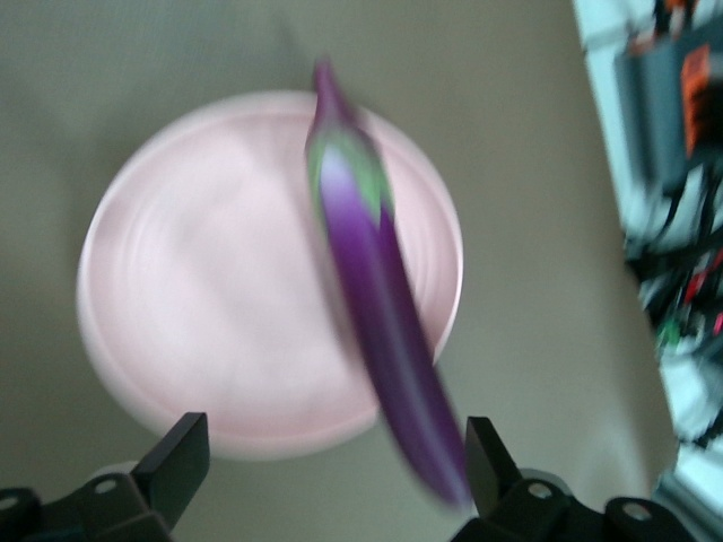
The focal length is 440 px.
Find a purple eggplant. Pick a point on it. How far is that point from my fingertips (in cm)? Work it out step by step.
Where the fingertips would meet: pixel (337, 441), depth ~ 16.4 cm
Purple eggplant: pixel (347, 177), depth ~ 19.3 cm
Ahead = object depth - fingertip depth = 19.3 - 16.4 = 2.9 cm
Right of the fingertips ~ 0.3 cm
Down from the fingertips ~ -10.5 cm
Distance = sqrt(ahead**2 + right**2 + down**2) = sqrt(2.9**2 + 0.3**2 + (-10.5)**2) = 10.9 cm
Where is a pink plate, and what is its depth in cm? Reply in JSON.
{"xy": [211, 313], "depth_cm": 24.3}
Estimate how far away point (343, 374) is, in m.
0.28
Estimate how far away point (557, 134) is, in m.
0.27
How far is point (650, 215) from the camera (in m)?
0.33
